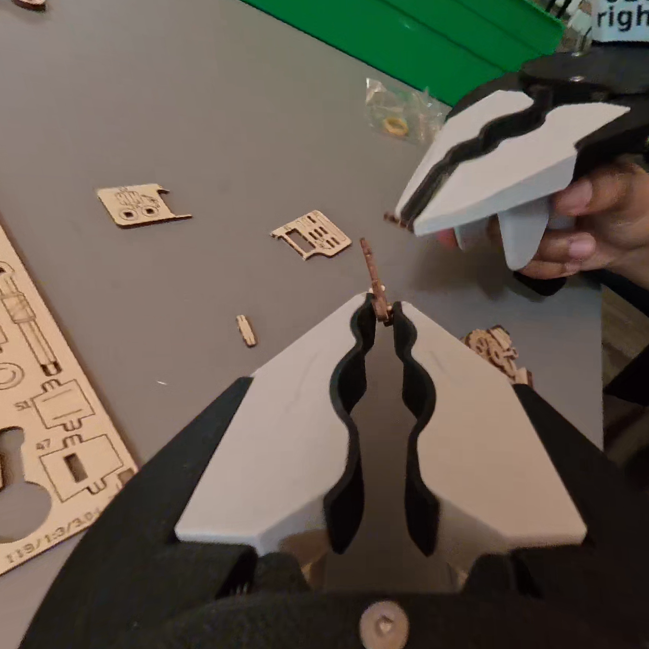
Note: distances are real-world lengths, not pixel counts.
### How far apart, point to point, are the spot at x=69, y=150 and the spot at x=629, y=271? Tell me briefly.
13.4 inches or so.

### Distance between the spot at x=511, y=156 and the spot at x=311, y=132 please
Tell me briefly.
It's about 7.2 inches.

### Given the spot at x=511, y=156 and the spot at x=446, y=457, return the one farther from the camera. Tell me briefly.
It would be the spot at x=511, y=156.

